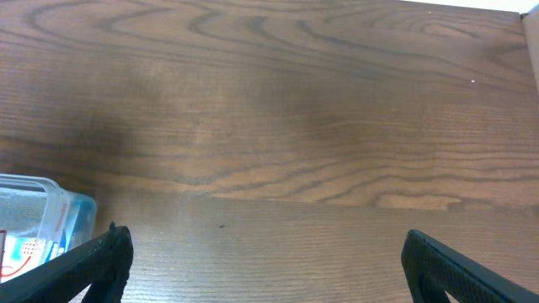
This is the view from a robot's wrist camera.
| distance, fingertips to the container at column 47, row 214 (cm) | 28.8 |
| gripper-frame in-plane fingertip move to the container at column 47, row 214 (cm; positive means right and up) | -22.4, -10.2 |
